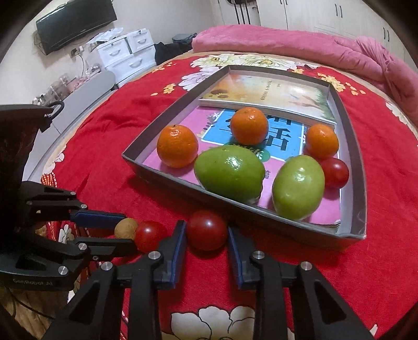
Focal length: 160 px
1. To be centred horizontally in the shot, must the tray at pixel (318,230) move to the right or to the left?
left
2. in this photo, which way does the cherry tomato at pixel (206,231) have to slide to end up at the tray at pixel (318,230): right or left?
right
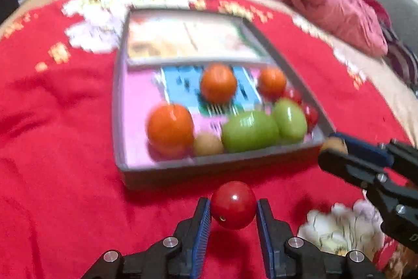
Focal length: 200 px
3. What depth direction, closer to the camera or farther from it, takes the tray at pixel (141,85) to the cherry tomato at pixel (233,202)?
closer
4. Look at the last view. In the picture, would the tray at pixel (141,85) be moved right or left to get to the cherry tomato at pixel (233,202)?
right
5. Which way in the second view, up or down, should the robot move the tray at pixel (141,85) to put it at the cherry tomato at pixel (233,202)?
down
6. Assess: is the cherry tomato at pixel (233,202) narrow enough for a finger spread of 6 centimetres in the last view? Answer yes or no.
yes
